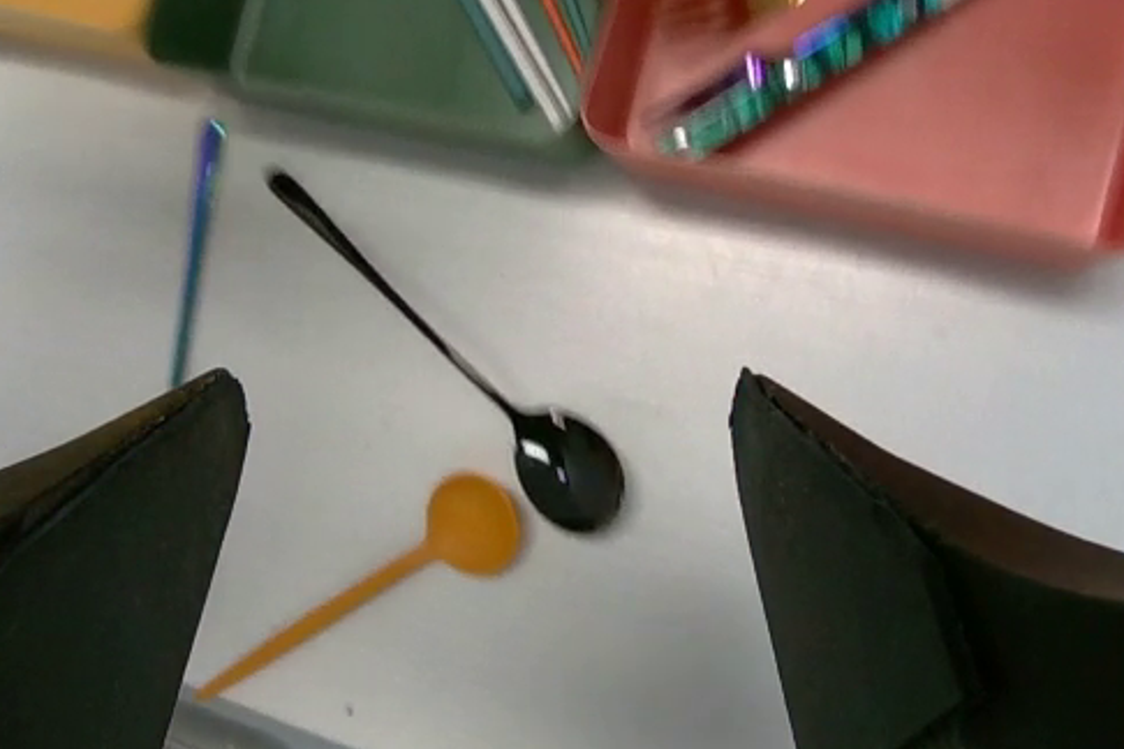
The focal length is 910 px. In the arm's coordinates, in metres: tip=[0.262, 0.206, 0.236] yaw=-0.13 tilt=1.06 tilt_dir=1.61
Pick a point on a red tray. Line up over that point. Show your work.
Red tray: at (1081, 75)
Spot straight below the gripper: (668, 418)
Gap right in the image ≈ 0.150 m
Gap up in the image ≈ 0.120 m
Image right, in the arm's axes = (cos(yaw), sin(yaw)) = (cos(-0.13), sin(-0.13)) = (0.992, -0.130)
Image up, in the arm's axes = (-sin(yaw), cos(yaw)) = (0.130, 0.992)
Move = gap right × image right + gap up × image up = 0.150 × (0.992, -0.130) + 0.120 × (0.130, 0.992) = (0.164, 0.100) m
New position = tip + move = (0.262, 0.206) + (0.164, 0.100) = (0.426, 0.306) m
Distance to move = √(0.164² + 0.100²) = 0.192 m
Lined up to begin with (within 0.02 m)? 0.192 ≥ 0.02, so no
